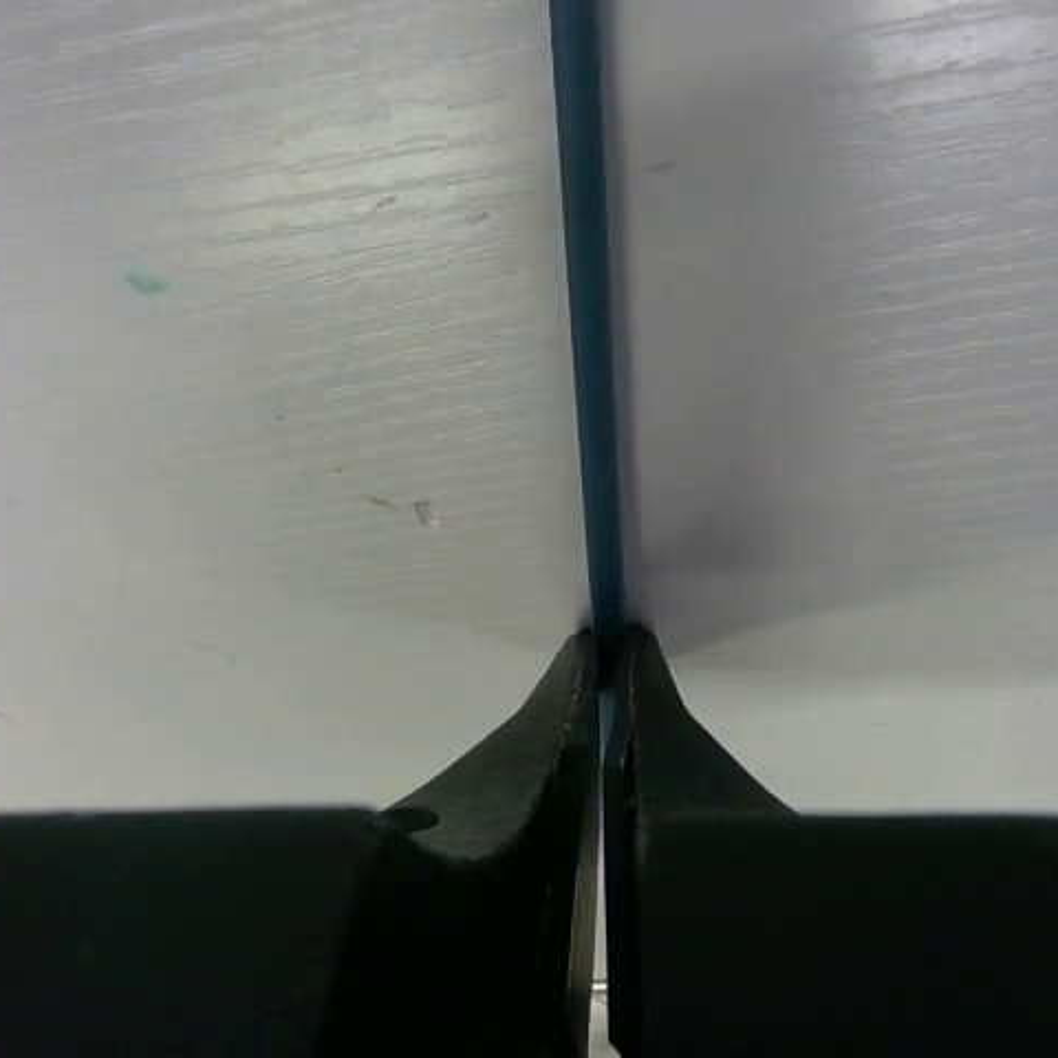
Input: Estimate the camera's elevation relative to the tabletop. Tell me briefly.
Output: The camera is at 88 mm.
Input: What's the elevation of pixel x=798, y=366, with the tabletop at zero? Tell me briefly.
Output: Its height is 0 mm.
